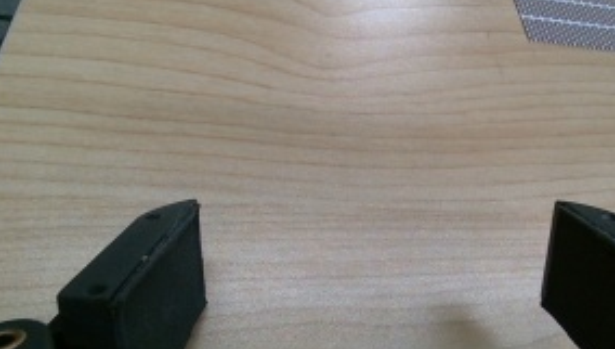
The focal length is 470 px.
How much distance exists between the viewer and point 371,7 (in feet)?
0.541

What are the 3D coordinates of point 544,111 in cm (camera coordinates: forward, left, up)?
(14.9, -7.7, 2.0)

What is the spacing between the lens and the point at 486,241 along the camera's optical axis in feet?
0.397

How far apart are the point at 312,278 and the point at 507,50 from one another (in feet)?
0.358

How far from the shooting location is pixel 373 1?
0.548ft

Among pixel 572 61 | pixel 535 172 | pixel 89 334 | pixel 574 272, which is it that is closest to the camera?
pixel 89 334

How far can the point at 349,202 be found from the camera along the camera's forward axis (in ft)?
0.402

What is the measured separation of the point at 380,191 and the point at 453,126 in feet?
0.114

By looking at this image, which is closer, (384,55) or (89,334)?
(89,334)

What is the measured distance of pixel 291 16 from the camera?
0.157 meters

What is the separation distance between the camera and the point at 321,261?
11.3 centimetres

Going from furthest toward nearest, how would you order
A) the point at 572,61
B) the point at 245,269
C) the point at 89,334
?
the point at 572,61, the point at 245,269, the point at 89,334

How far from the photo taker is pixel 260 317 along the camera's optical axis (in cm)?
10.4

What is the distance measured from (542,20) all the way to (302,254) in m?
0.132

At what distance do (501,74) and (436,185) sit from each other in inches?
2.11

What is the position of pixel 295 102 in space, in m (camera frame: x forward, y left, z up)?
(0.138, 0.003, 0.020)

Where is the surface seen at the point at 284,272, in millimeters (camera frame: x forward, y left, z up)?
(110, 5, -23)

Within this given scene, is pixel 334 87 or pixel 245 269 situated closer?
pixel 245 269

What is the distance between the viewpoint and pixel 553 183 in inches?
5.28

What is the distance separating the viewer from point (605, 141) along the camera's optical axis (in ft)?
0.477

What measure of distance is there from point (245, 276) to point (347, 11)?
99 millimetres

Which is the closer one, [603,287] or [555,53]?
[603,287]

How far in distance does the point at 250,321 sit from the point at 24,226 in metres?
0.056
